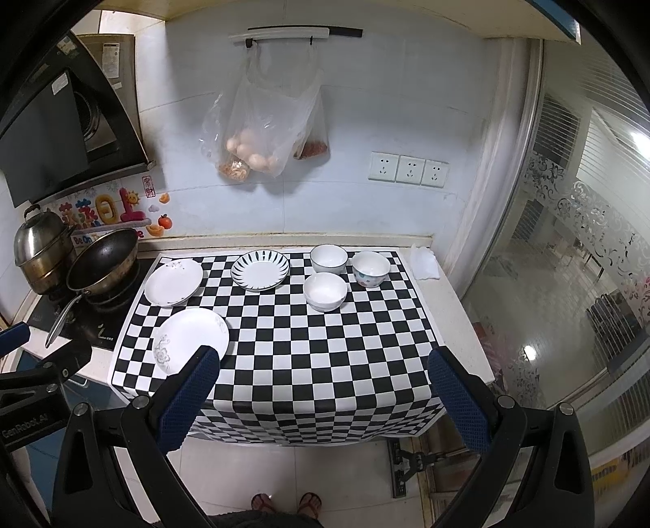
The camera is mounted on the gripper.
<question>depth from camera for the surface at column 226, row 156</question>
<answer>Around 23.3 inches.</answer>
<question>What distance separates the surface at column 119, row 319 from the camera?</question>
<answer>I'd estimate 21.7 inches.</answer>
<question>Who's farther from the camera here, the surface at column 369, row 221 or the surface at column 361, row 77?</question>
<answer>Looks like the surface at column 369, row 221.</answer>
<question>From this vantage point, how far off is the surface at column 245, row 104?</question>
<answer>19.4 inches, roughly.</answer>
<question>how far away is the surface at column 466, row 133 from the camera in this shot</question>
<answer>23.5 inches or so.</answer>
<question>How far does the surface at column 486, row 153 lie from the point of view of this shot?</question>
<answer>Roughly 21.5 inches.</answer>
<question>What is the true 3D distance from the surface at column 226, row 156 to the surface at column 245, row 104?</question>
<answer>Straight line: 6.2 inches.</answer>
